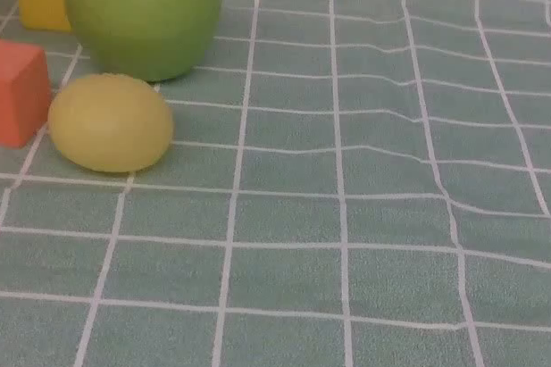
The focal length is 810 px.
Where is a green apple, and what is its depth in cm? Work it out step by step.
Position in the image: (142, 7)
Edge pixels: (70, 23), (216, 23)
Size in the image = 216 - 70 = 146 px
Physical size ~ 7.7 cm
Depth = focal length * physical size / size in the image = 810 * 7.7 / 146 = 42.7 cm
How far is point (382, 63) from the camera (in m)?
0.47
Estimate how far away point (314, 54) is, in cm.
47.6
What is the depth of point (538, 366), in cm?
29.5
